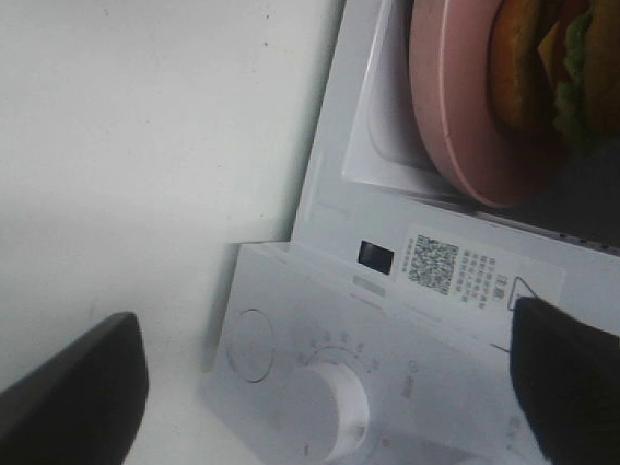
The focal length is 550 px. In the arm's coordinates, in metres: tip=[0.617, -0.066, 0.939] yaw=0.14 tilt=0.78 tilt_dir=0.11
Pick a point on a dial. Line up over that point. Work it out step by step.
Dial: at (336, 400)
Spot straight below the gripper: (34, 167)
Error right in the image ≈ 0.055 m
Error up in the image ≈ -0.077 m
Image right, in the arm's axes = (cos(yaw), sin(yaw)) = (cos(0.14), sin(0.14)) = (0.990, 0.140)
Image up, in the arm's axes = (-sin(yaw), cos(yaw)) = (-0.140, 0.990)
Move = error right × image right + error up × image up = 0.055 × (0.990, 0.140) + (-0.077) × (-0.140, 0.990) = (0.065, -0.069) m
Target = tip + move = (0.617, -0.066) + (0.065, -0.069) = (0.682, -0.135) m
Distance to move = √(0.065² + (-0.069)²) = 0.095 m
Already lined up (within 0.02 m)? 0.095 ≥ 0.02, so no
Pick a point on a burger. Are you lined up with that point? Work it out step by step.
Burger: at (583, 57)
Spot straight below the gripper: (34, 167)
Error right in the image ≈ 0.237 m
Error up in the image ≈ 0.037 m
Image right, in the arm's axes = (cos(yaw), sin(yaw)) = (cos(0.14), sin(0.14)) = (0.990, 0.140)
Image up, in the arm's axes = (-sin(yaw), cos(yaw)) = (-0.140, 0.990)
Move = error right × image right + error up × image up = 0.237 × (0.990, 0.140) + 0.037 × (-0.140, 0.990) = (0.229, 0.070) m
Target = tip + move = (0.617, -0.066) + (0.229, 0.070) = (0.846, 0.004) m
Distance to move = √(0.229² + 0.070²) = 0.239 m
Lined up (within 0.02 m)? 0.239 ≥ 0.02, so no
